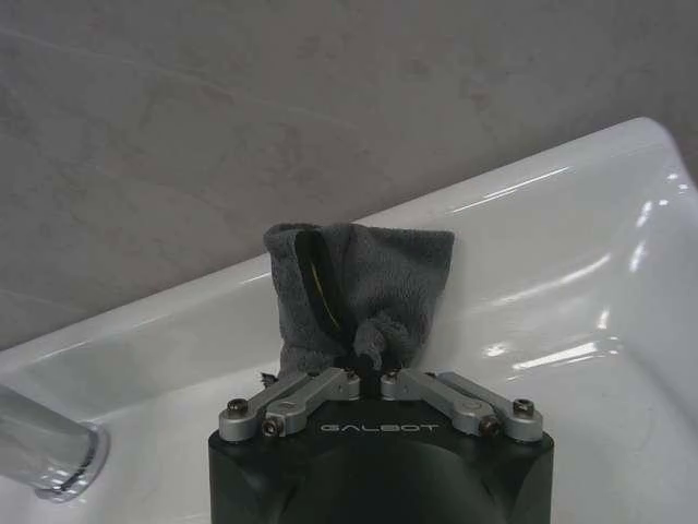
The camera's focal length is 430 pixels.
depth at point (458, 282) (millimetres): 241
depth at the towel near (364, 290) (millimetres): 207
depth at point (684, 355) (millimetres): 188
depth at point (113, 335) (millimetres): 276
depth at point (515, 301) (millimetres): 237
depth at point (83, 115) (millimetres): 210
